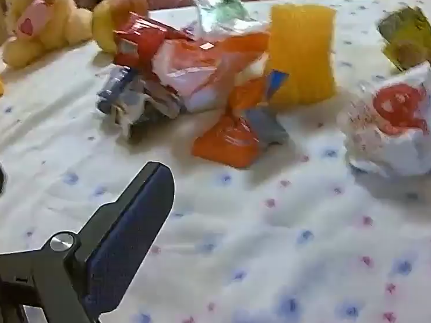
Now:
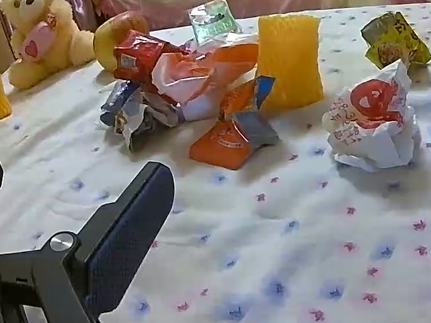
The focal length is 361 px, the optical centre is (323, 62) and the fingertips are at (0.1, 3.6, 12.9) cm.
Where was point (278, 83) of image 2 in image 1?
[290, 78]
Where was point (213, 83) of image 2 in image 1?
[220, 74]
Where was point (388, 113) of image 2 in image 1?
[413, 119]
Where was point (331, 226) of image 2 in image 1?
[347, 237]
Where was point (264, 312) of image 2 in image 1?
out of view
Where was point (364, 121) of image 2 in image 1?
[387, 127]
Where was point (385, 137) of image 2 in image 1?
[409, 145]
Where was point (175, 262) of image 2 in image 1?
[180, 273]
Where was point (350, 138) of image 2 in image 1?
[371, 144]
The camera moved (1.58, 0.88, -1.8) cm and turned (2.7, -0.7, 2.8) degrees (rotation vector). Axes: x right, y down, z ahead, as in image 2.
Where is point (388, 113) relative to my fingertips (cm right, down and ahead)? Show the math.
Same point in image 1: (413, 119)
Lens distortion: small
With the camera's turn undone = (413, 119) rotated by (-2.7, 0.7, -2.8) degrees = (422, 132)
Shift in x = 422 − 388 = 34 px
Pixels from centre = 422 − 323 = 99 px
Depth = (focal length × move right − pixels from centre × move ahead) / shift = (361 × 1.58 − 99 × (-1.8)) / 34 = (570.38 − (-178.2)) / 34 = 748.58 / 34 = 22.0 cm
Right of the camera = (x − centre x) × depth / focal length = (388 − 323) × 22.0 / 361 = 4.0 cm
Down from the camera = (y − centre y) × depth / focal length = (113 − 62) × 22.0 / 361 = 3.1 cm
From the fingertips = (right, down, depth) − fingertips = (4.0, 3.1, 22.0) − (0.1, 3.6, 12.9) = (3.9, -0.5, 9.1) cm
If I closed now, would that point be between the fingertips? no
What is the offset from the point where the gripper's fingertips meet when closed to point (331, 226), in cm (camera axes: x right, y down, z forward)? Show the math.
Same point in image 1: (347, 237)
Lens distortion: too large to triangulate
Depth ≈ 19.4 cm
Right of the camera ≈ 0.5 cm
Down from the camera ≈ 9.5 cm
From the fingertips = (right, down, depth) − fingertips = (0.5, 9.5, 19.4) − (0.1, 3.6, 12.9) = (0.4, 5.9, 6.5) cm
If I closed now, would that point be between the fingertips? no
